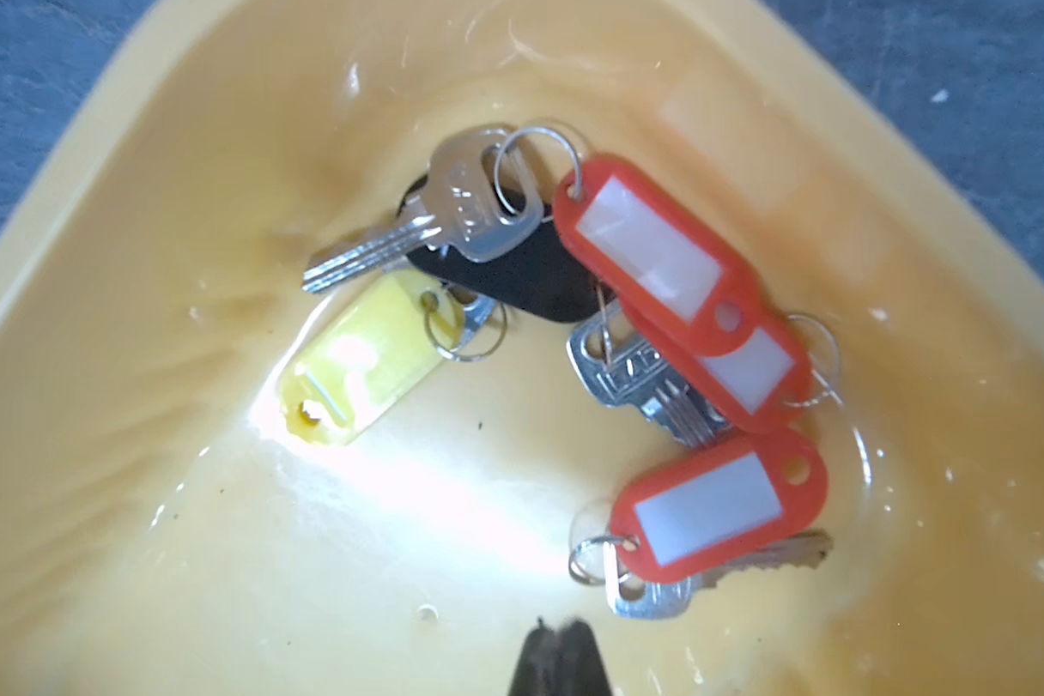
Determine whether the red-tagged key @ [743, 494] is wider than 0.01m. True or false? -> True.
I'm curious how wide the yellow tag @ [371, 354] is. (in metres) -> Maybe 0.022m.
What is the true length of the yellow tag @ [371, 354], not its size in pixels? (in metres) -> 0.049m end to end.
